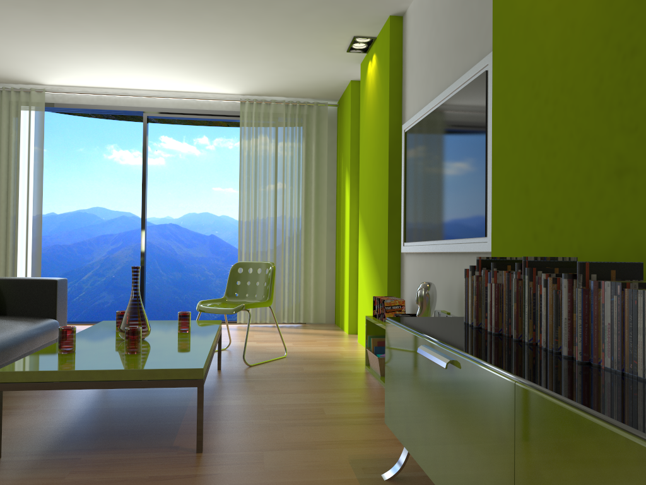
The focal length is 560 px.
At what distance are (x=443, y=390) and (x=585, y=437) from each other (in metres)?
0.65

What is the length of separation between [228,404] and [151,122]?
10.5 metres

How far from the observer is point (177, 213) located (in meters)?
12.5

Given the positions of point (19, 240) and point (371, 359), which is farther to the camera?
point (19, 240)

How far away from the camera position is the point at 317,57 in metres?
5.17

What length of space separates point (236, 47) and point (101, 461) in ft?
12.4

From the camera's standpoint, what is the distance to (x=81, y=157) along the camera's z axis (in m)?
11.8

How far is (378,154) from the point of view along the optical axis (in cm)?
453

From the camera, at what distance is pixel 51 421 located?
270cm

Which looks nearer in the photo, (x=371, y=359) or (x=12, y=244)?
(x=371, y=359)

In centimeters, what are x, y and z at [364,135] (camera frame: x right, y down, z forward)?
(38, -97, 508)

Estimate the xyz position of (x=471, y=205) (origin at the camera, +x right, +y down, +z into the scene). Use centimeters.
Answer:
(75, -19, 281)

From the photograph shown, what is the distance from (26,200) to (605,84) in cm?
605

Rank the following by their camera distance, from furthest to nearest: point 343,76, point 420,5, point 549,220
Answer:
point 343,76
point 420,5
point 549,220

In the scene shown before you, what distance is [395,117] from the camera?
13.9 ft

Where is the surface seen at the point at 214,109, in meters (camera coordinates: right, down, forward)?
(-1.26, -1.55, 6.51)

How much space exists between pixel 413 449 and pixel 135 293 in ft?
6.03

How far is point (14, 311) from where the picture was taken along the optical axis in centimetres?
399

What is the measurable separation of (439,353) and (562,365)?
1.22 ft

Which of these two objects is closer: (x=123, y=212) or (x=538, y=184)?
(x=538, y=184)

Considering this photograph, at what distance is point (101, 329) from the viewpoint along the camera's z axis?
3404 mm

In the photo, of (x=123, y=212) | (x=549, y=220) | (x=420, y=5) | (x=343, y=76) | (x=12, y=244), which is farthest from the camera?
(x=123, y=212)

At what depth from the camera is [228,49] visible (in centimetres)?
499
